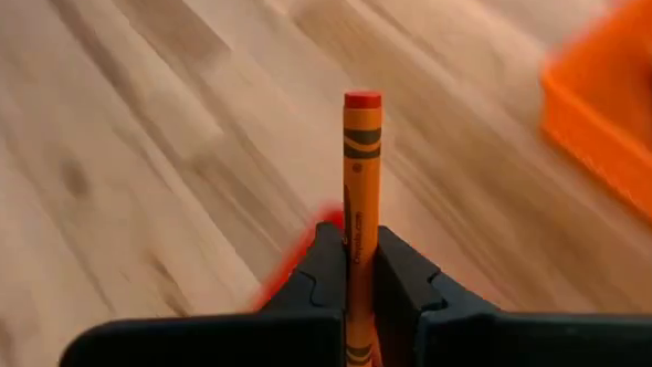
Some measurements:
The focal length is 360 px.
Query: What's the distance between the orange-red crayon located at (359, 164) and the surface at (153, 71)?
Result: roughly 25.6 cm
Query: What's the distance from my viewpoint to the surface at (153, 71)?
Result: Its depth is about 27.6 cm.
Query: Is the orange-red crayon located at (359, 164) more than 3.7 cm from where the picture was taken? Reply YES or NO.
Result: YES
